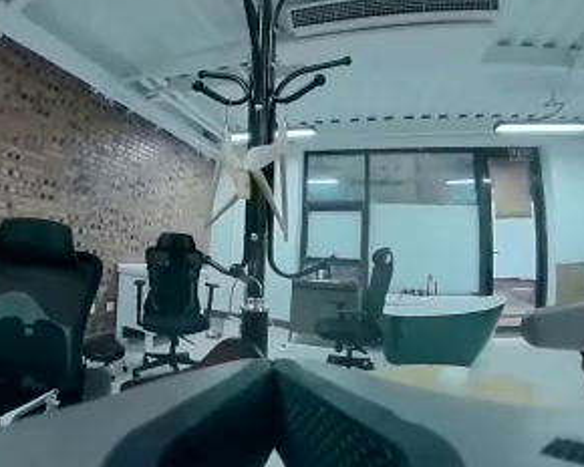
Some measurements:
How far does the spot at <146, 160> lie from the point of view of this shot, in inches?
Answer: 183 inches
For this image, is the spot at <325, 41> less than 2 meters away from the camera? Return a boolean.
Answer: false
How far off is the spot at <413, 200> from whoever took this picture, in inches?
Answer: 246 inches
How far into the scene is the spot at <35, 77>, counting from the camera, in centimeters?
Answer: 253 centimeters
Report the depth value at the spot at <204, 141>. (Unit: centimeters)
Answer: 626 centimeters
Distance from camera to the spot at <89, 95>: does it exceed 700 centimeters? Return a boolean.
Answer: false
